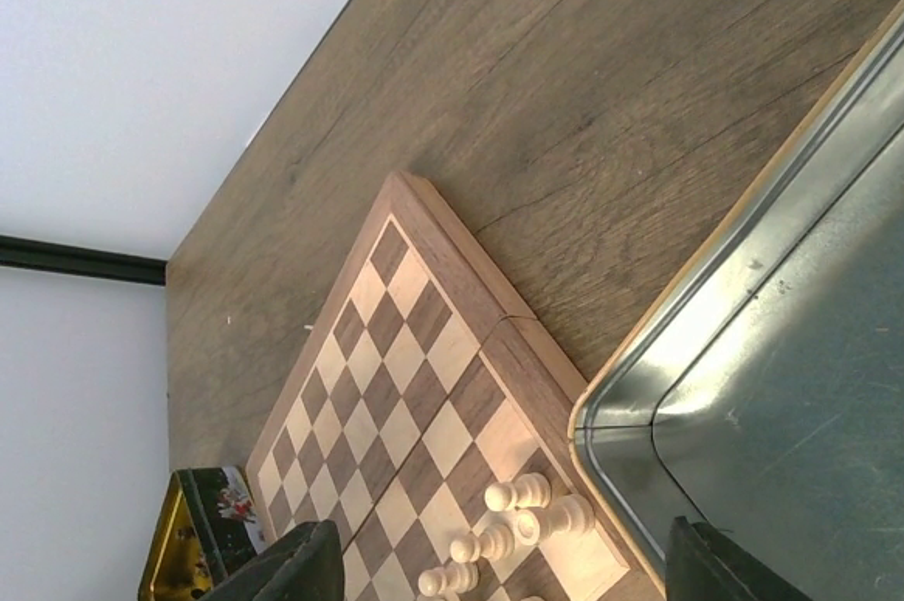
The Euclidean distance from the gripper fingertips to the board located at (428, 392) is 23.0cm.
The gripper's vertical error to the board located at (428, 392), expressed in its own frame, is 9.1cm down.
